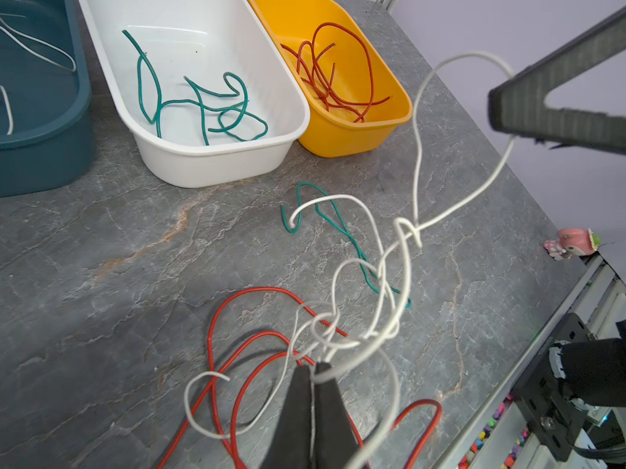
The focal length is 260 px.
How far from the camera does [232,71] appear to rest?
0.34 m

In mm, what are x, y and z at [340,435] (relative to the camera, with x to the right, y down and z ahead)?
(7, 45, 64)

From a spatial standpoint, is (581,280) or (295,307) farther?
(581,280)

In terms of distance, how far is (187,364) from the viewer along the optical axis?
0.19 meters

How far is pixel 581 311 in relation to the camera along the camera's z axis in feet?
1.35

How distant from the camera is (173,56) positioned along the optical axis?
1.008 feet

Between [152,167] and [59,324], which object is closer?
[59,324]

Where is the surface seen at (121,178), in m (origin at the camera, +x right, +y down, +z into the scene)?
(-0.169, -0.047, 0.228)

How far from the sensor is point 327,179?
0.32 m

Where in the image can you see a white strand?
[417, 162]

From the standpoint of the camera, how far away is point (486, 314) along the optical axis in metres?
0.33

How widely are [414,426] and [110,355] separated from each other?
247 millimetres

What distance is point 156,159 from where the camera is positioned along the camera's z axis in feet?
0.68

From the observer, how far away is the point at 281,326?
22.7cm

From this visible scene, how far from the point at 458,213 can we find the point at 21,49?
1.740 feet

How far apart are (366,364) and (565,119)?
8.40 inches

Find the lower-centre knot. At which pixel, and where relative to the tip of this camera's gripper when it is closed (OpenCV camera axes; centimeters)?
(326, 323), offset (1.5, 2.5, 14.5)

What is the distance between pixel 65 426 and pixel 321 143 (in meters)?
0.30

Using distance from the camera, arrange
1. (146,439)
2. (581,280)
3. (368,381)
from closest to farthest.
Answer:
(146,439)
(368,381)
(581,280)
